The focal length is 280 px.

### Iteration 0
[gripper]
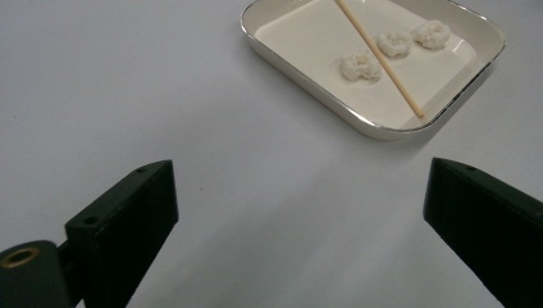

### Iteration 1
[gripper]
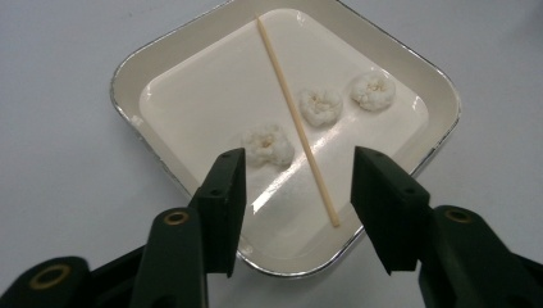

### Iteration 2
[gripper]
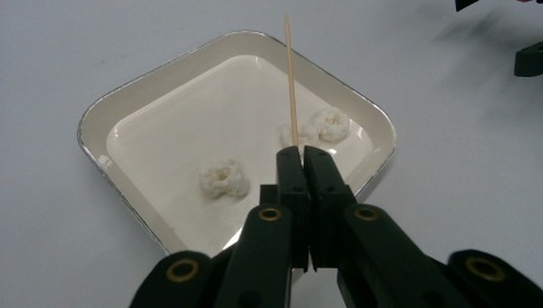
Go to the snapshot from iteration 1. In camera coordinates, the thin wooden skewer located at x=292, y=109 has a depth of 0.164 m.
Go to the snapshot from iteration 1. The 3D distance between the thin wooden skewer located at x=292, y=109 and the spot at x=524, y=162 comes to 0.135 m.
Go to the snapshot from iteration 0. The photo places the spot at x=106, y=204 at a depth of 0.065 m.
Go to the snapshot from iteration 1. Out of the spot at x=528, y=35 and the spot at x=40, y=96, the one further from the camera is the spot at x=528, y=35.
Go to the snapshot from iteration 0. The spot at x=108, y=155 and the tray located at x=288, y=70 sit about 0.118 m from each other.
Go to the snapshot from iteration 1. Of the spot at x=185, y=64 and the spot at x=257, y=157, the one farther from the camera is the spot at x=185, y=64.
